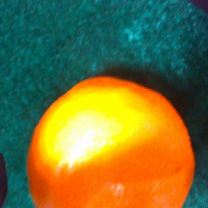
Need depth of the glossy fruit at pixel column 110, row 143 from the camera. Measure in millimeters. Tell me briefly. About 101 millimeters.
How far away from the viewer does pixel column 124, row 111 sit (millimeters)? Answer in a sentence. I'd estimate 104 millimeters.
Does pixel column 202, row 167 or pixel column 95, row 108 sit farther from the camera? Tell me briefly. Pixel column 202, row 167, by depth.
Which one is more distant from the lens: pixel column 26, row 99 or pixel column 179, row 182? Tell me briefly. pixel column 26, row 99
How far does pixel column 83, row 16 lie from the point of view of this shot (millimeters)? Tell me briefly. About 145 millimeters.
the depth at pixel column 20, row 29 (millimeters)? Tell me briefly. About 145 millimeters from the camera.
